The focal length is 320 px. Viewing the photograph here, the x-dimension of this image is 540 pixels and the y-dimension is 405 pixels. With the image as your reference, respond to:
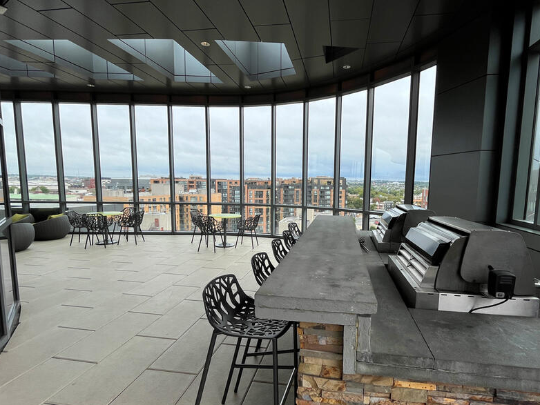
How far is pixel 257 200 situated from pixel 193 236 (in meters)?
1.81

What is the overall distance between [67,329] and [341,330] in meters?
3.08

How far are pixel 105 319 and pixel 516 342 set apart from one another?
361 centimetres

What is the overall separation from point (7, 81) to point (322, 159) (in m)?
6.90

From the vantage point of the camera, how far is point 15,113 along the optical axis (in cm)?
840

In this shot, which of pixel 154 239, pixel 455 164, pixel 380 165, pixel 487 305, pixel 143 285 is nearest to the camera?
pixel 487 305

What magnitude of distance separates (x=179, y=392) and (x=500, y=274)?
2.13 metres

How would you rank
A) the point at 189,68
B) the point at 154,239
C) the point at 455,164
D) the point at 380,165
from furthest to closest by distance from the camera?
the point at 154,239 → the point at 189,68 → the point at 380,165 → the point at 455,164

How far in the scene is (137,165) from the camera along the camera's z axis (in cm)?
849

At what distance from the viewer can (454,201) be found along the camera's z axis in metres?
3.75

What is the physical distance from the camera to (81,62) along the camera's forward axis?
6.37 m

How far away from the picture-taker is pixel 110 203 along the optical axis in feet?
28.6

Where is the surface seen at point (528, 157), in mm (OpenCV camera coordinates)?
(2710, -470, 3118)

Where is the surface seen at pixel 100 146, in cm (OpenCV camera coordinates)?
(-417, -137, 847)

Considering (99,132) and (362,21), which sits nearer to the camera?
(362,21)

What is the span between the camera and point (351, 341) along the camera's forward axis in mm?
1227

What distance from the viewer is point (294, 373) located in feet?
7.15

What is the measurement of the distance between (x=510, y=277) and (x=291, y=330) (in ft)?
7.25

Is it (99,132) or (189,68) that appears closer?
(189,68)

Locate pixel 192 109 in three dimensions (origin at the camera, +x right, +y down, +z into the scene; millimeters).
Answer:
(-1885, -2301, 8269)

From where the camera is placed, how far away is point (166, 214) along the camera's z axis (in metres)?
8.65

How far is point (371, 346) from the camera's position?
127 cm

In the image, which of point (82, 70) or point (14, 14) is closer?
point (14, 14)
